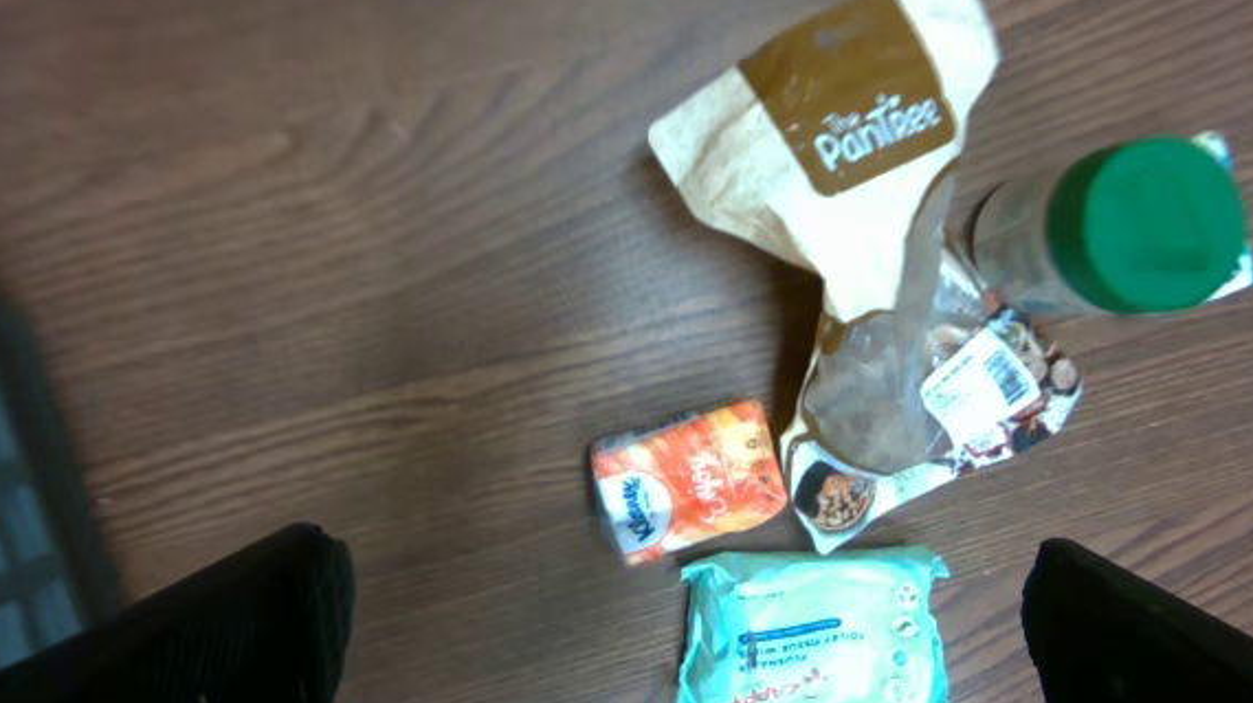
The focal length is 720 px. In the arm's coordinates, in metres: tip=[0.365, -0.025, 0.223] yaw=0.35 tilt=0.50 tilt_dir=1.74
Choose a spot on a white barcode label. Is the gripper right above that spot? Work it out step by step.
White barcode label: at (985, 376)
Where the gripper would land: (627, 407)
Error right in the image ≈ 0.157 m
Error up in the image ≈ 0.015 m
Image right, in the arm's axes = (cos(yaw), sin(yaw)) = (cos(0.35), sin(0.35)) = (0.939, 0.343)
Image up, in the arm's axes = (-sin(yaw), cos(yaw)) = (-0.343, 0.939)
Move = error right × image right + error up × image up = 0.157 × (0.939, 0.343) + 0.015 × (-0.343, 0.939) = (0.142, 0.068) m
Target = tip + move = (0.365, -0.025) + (0.142, 0.068) = (0.507, 0.043) m
Length of the move = √(0.142² + 0.068²) = 0.157 m
Lined up (within 0.02 m)? 0.157 ≥ 0.02, so no
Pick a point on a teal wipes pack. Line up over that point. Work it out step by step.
Teal wipes pack: at (814, 633)
Where the gripper would land: (627, 407)
Error right in the image ≈ 0.082 m
Error up in the image ≈ -0.097 m
Image right, in the arm's axes = (cos(yaw), sin(yaw)) = (cos(0.35), sin(0.35)) = (0.939, 0.343)
Image up, in the arm's axes = (-sin(yaw), cos(yaw)) = (-0.343, 0.939)
Move = error right × image right + error up × image up = 0.082 × (0.939, 0.343) + (-0.097) × (-0.343, 0.939) = (0.110, -0.063) m
Target = tip + move = (0.365, -0.025) + (0.110, -0.063) = (0.475, -0.088) m
Length of the move = √(0.110² + (-0.063)²) = 0.127 m
Lined up before the move (within 0.02 m)? 0.127 ≥ 0.02, so no
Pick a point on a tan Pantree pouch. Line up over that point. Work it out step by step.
Tan Pantree pouch: at (843, 128)
Where the gripper would land: (627, 407)
Error right in the image ≈ 0.075 m
Error up in the image ≈ 0.108 m
Image right, in the arm's axes = (cos(yaw), sin(yaw)) = (cos(0.35), sin(0.35)) = (0.939, 0.343)
Image up, in the arm's axes = (-sin(yaw), cos(yaw)) = (-0.343, 0.939)
Move = error right × image right + error up × image up = 0.075 × (0.939, 0.343) + 0.108 × (-0.343, 0.939) = (0.033, 0.127) m
Target = tip + move = (0.365, -0.025) + (0.033, 0.127) = (0.398, 0.102) m
Length of the move = √(0.033² + 0.127²) = 0.131 m
Lined up before the move (within 0.02 m)? 0.131 ≥ 0.02, so no
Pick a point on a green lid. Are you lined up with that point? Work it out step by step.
Green lid: at (1157, 227)
Where the gripper would land: (627, 407)
Error right in the image ≈ 0.192 m
Error up in the image ≈ 0.074 m
Image right, in the arm's axes = (cos(yaw), sin(yaw)) = (cos(0.35), sin(0.35)) = (0.939, 0.343)
Image up, in the arm's axes = (-sin(yaw), cos(yaw)) = (-0.343, 0.939)
Move = error right × image right + error up × image up = 0.192 × (0.939, 0.343) + 0.074 × (-0.343, 0.939) = (0.155, 0.135) m
Target = tip + move = (0.365, -0.025) + (0.155, 0.135) = (0.520, 0.110) m
Length of the move = √(0.155² + 0.135²) = 0.206 m
Lined up (within 0.02 m)? 0.206 ≥ 0.02, so no
